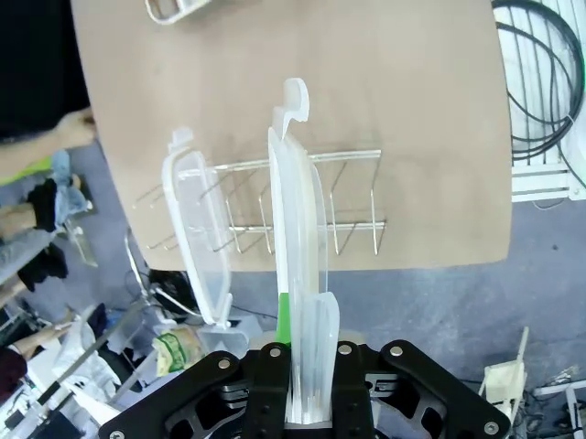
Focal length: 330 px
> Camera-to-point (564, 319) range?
~46.7 in
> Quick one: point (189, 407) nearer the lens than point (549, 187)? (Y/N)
Y
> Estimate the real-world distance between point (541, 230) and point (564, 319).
~22.0 in
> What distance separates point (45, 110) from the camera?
~20.7 in
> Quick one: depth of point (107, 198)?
~72.2 in
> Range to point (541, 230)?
~42.8 in
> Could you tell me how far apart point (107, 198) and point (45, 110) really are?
~57.3 in
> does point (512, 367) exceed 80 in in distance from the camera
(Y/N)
N
